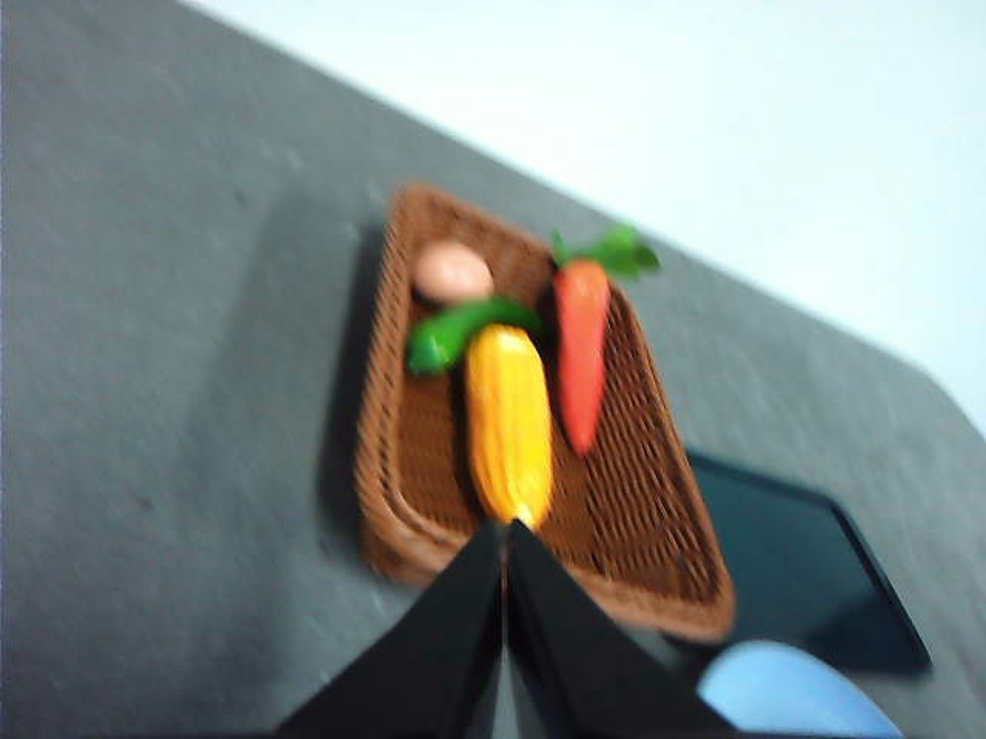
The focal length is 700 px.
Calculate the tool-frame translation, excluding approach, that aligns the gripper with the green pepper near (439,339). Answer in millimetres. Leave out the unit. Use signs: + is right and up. (-38, -52)
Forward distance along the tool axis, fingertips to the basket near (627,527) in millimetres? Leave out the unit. 233
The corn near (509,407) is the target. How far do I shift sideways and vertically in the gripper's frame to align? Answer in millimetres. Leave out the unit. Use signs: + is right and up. (1, -75)
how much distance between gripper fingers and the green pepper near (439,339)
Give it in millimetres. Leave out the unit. 281
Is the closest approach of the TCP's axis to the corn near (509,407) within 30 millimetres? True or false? false
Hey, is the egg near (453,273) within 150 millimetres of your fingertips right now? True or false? false
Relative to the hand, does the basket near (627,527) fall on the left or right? right
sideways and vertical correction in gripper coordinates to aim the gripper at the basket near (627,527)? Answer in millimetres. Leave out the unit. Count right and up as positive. (68, -150)
